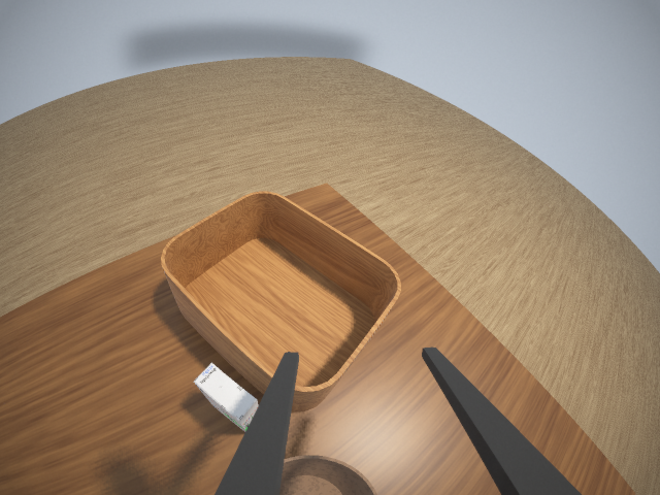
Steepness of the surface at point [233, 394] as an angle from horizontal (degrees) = 0
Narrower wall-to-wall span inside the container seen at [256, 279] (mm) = 120
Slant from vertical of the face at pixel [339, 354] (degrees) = 90
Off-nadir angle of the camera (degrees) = 45
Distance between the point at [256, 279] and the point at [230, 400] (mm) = 141
